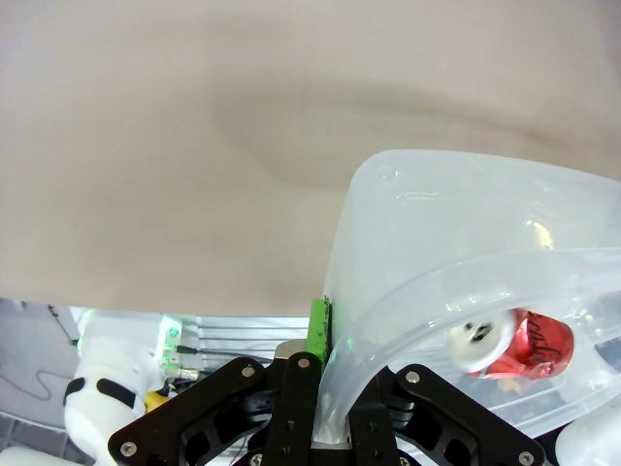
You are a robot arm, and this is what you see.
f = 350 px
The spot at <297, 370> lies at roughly 10.4 centimetres from the camera.
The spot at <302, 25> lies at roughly 23.3 centimetres from the camera.
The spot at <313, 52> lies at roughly 24.5 centimetres from the camera.
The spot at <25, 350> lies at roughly 157.3 centimetres from the camera.
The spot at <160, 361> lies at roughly 49.0 centimetres from the camera.
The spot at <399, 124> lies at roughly 28.5 centimetres from the camera.
